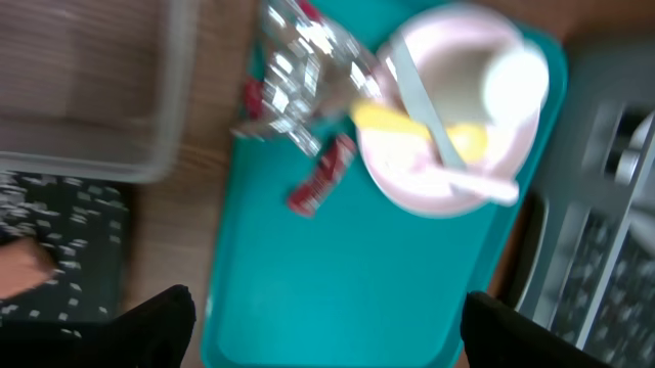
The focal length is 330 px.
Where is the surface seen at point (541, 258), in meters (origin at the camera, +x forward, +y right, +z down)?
(0.355, 0.230, 0.079)

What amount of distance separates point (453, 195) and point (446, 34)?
6.18 inches

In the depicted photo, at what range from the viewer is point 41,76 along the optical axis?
248 mm

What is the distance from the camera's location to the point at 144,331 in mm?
71

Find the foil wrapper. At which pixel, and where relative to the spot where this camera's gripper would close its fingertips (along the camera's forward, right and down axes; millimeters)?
(297, 71), offset (153, -22, -119)

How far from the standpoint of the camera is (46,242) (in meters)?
0.28

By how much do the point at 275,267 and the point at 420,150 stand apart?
0.18 m

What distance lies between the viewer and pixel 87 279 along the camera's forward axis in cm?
29.6

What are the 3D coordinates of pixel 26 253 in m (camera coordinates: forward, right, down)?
(0.262, -0.240, 0.054)

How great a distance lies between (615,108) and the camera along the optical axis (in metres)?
0.29

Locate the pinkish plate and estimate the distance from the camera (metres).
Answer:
(449, 117), 0.286 metres

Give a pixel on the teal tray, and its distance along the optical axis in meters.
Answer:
(348, 267), 0.352 meters

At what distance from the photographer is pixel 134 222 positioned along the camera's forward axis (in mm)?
294

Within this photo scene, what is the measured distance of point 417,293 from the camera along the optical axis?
1.258 ft

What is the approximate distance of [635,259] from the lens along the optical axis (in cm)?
30.8

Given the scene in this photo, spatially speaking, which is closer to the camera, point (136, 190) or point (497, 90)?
point (497, 90)

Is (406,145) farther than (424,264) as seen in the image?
No

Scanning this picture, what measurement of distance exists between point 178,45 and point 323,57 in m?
0.12

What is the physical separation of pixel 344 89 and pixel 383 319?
266 millimetres

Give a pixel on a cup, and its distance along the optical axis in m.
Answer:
(512, 76), 0.232 m

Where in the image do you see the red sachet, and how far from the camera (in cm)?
[322, 179], 30.0 cm

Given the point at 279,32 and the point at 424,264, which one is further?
the point at 424,264
